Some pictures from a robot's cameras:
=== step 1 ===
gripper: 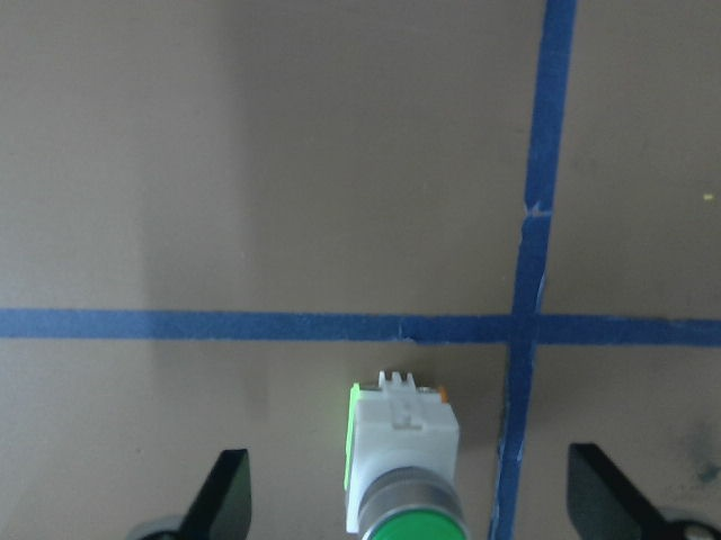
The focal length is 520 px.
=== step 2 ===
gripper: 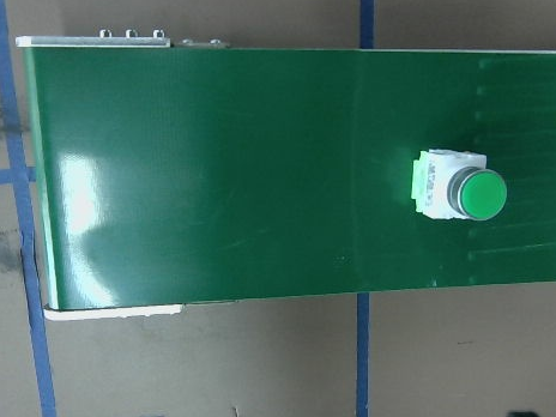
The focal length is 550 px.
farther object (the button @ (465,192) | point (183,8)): point (183,8)
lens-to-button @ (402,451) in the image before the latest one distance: 146 millimeters
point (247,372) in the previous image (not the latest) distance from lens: 176 millimeters
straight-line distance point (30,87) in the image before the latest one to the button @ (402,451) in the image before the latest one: 151 millimeters
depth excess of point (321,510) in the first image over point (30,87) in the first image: 38 millimeters
